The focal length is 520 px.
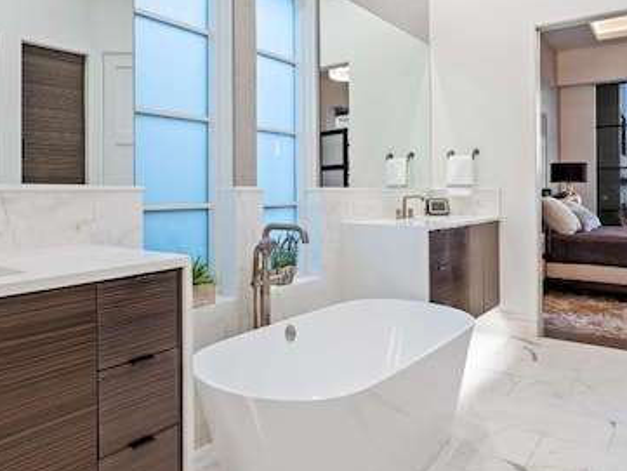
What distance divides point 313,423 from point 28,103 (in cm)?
138

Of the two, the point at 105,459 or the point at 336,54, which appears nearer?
the point at 105,459

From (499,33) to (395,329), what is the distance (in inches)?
105

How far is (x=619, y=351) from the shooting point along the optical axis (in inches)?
156

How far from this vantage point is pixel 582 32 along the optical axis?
6.78 meters

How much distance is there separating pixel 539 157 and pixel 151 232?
3.17m

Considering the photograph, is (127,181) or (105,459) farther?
(127,181)

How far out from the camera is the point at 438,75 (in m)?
4.51

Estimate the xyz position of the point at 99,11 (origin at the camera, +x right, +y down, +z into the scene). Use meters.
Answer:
(-0.81, -0.85, 1.84)

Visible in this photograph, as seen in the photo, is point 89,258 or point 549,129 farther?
point 549,129

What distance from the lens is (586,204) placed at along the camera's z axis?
25.7 ft

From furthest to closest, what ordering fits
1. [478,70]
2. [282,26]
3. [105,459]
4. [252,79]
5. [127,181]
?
[478,70], [282,26], [252,79], [127,181], [105,459]

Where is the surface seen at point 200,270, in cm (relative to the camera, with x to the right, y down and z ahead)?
(-53, 16, 241)

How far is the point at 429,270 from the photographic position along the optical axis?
3176 mm

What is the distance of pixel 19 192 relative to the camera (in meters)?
1.60

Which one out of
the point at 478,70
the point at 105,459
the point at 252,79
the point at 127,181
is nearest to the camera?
the point at 105,459

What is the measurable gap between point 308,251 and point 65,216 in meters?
1.69

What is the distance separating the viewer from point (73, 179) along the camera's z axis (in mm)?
1792

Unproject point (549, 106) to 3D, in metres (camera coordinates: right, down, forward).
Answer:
(3.24, -1.82, 7.70)

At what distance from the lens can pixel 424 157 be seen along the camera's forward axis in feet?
14.8

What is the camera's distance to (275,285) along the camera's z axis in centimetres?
276

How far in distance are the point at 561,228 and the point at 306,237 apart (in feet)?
13.8

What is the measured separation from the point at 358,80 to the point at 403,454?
245 cm
